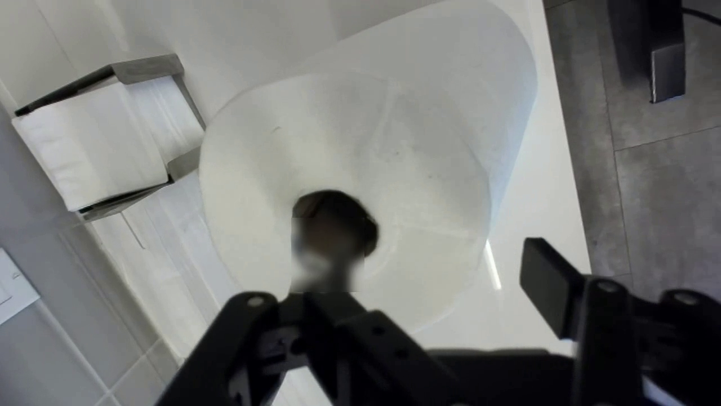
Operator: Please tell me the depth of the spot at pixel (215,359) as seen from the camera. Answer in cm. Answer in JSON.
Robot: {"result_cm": 9.1}
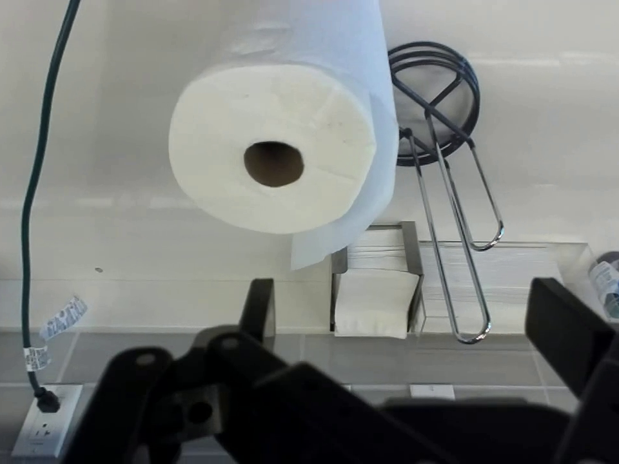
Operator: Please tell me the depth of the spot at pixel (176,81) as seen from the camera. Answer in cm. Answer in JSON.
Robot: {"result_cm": 59.8}
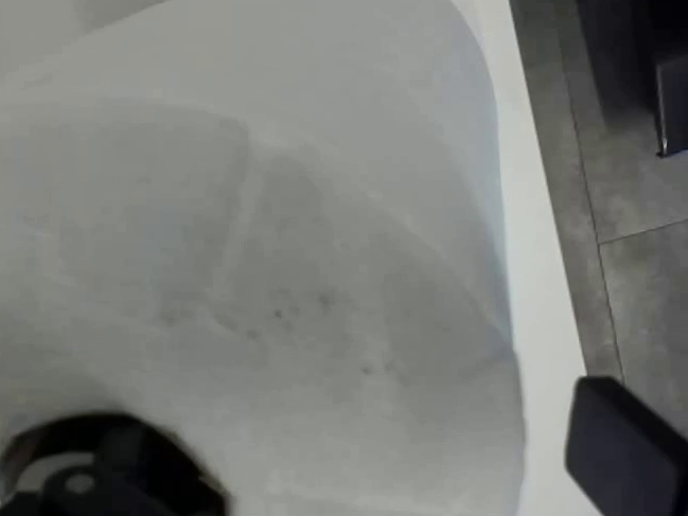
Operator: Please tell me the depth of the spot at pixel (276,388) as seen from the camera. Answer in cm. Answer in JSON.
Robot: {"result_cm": 13.7}
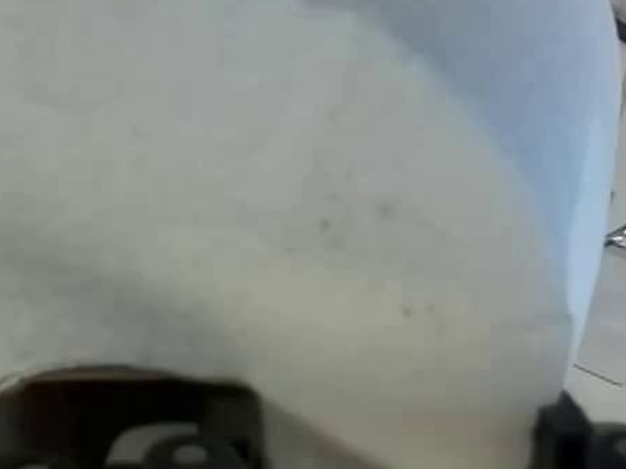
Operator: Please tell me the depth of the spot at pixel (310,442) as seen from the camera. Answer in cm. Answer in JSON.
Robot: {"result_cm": 14.3}
